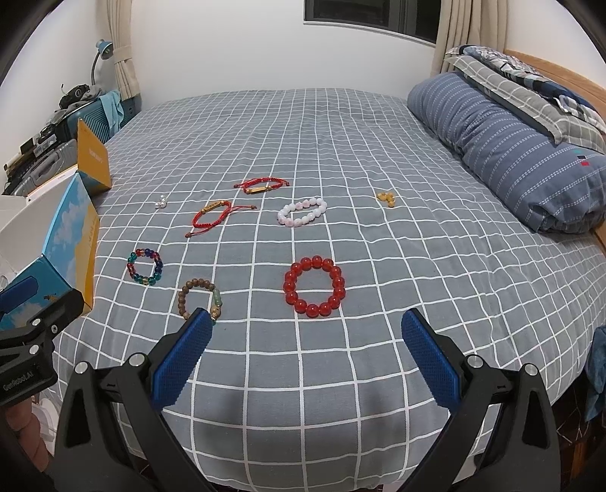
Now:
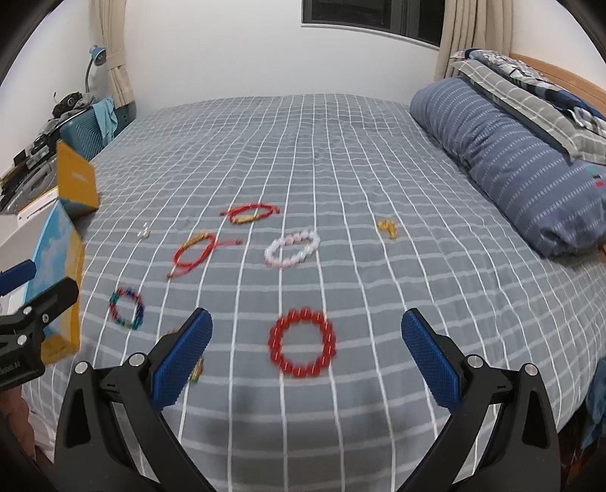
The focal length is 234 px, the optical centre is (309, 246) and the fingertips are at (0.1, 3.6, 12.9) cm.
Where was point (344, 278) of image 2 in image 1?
[349, 236]
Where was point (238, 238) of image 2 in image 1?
[252, 205]
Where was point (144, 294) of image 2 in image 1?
[162, 253]
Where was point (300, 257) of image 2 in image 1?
[310, 217]
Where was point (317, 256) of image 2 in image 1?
[325, 218]
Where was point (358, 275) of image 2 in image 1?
[361, 234]
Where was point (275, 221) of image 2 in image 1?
[286, 191]
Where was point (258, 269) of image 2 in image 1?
[272, 227]
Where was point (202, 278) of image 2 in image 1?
[220, 236]
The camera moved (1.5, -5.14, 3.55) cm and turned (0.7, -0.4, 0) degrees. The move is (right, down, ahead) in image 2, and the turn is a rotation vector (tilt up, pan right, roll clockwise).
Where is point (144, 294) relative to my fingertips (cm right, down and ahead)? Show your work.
Same point in image 1: (162, 253)
Lens distortion: too large to triangulate
Estimated depth ≈ 25.0 cm
Right of the camera ≈ -22.0 cm
Down from the camera ≈ 6.4 cm
From the fingertips = (right, down, depth) − fingertips = (-22.0, 6.4, 25.0) − (0.1, 3.6, 12.9) = (-22.1, 2.8, 12.1) cm
If I closed now, would that point be between the fingertips? no
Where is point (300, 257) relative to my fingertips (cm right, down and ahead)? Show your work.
Same point in image 1: (310, 217)
Lens distortion: small
With the camera's turn undone = (310, 217) rotated by (-0.7, 0.4, 0) degrees = (312, 220)
Disparity in y = 220 − 257 = -37 px
Pixels from centre = 220 − 246 = -26 px
Depth = (focal length × move down − pixels from centre × move ahead) ÷ disparity = (234 × (-5.14) − (-26) × 3.55) ÷ (-37) = (-1202.76 − (-92.3)) ÷ (-37) = -1110.46 ÷ (-37) = 30.0 cm
Right of the camera ≈ -1.0 cm
Down from the camera ≈ 1.4 cm
From the fingertips = (right, down, depth) − fingertips = (-1.0, 1.4, 30.0) − (0.1, 3.6, 12.9) = (-1.1, -2.2, 17.1) cm
If I closed now, would that point be between the fingertips? no
